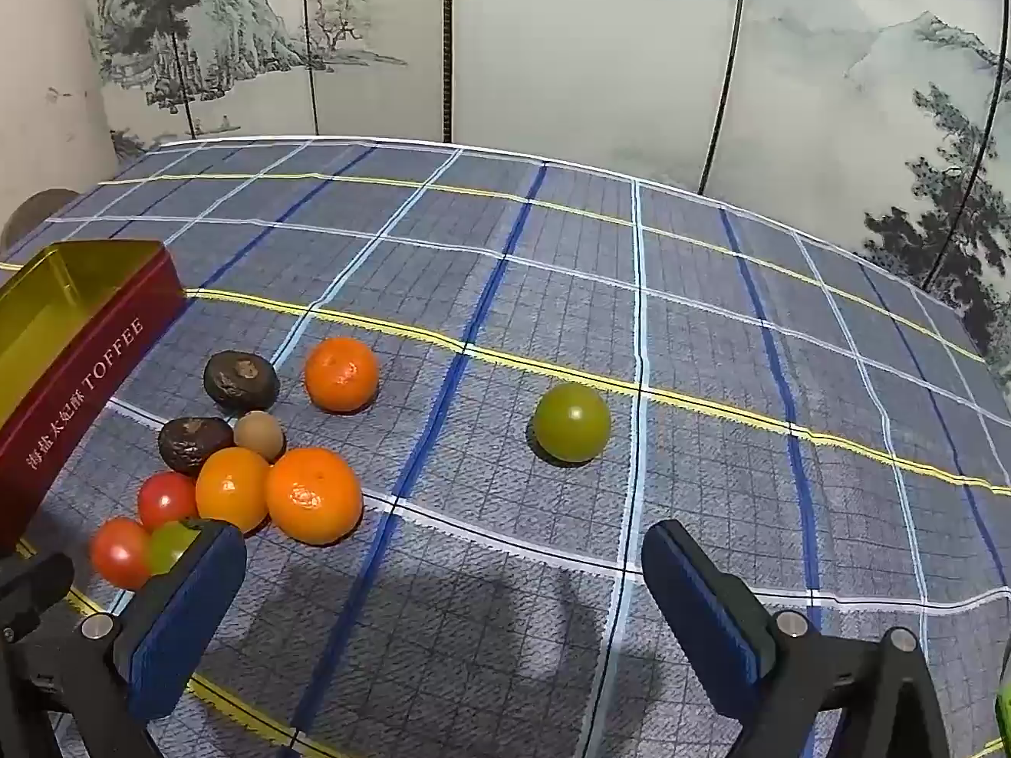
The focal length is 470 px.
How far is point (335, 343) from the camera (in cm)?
23.3
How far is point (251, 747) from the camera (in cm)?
12.7
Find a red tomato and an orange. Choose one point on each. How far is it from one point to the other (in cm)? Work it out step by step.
Red tomato: at (120, 542), depth: about 15.6 cm
Orange: at (312, 483), depth: about 17.6 cm
Gap in the image plane: about 8.9 cm
Depth gap = 17.6 - 15.6 = 2.0 cm
Total distance = sqrt(gap in the image plane^2 + depth gap^2) = sqrt(8.9^2 + 2.0^2) = 9.1 cm
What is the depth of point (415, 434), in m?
0.229
